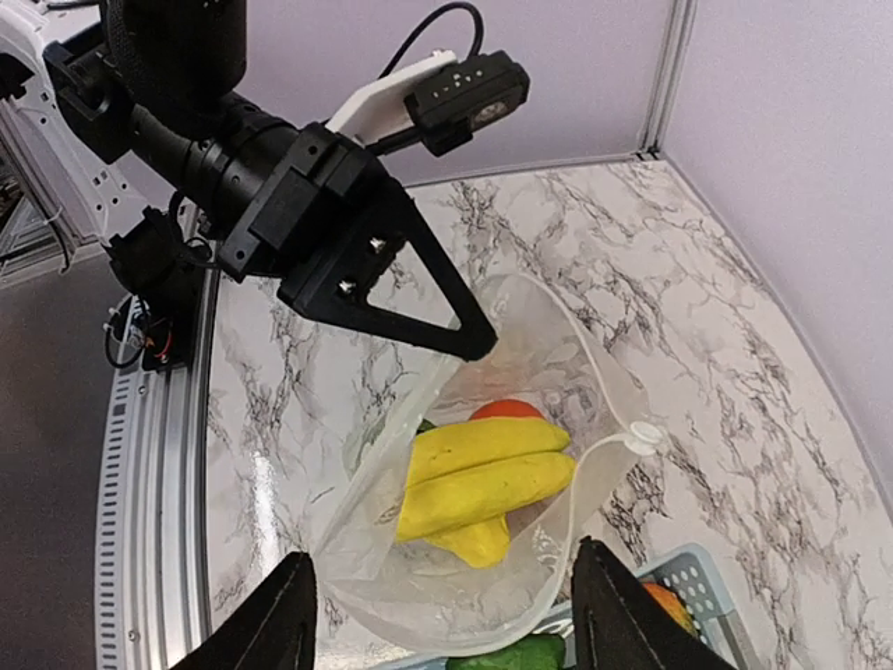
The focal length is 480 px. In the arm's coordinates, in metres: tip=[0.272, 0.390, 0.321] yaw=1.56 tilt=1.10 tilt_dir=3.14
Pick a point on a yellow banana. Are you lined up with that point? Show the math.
Yellow banana: at (482, 475)
Where the gripper would land if lowered vertically: (448, 625)
Gap right in the picture ≈ 0.025 m
Gap up in the picture ≈ 0.094 m
Picture right, in the arm's axes = (cos(yaw), sin(yaw)) = (cos(1.56), sin(1.56)) = (0.011, 1.000)
Picture up, in the arm's axes = (-sin(yaw), cos(yaw)) = (-1.000, 0.011)
Move = gap right × picture right + gap up × picture up = 0.025 × (0.011, 1.000) + 0.094 × (-1.000, 0.011) = (-0.094, 0.026) m
Target = tip + move = (0.272, 0.390) + (-0.094, 0.026) = (0.178, 0.416) m
Distance to move = √((-0.094)² + 0.026²) = 0.098 m
Lined up (within 0.02 m)? 0.098 ≥ 0.02, so no
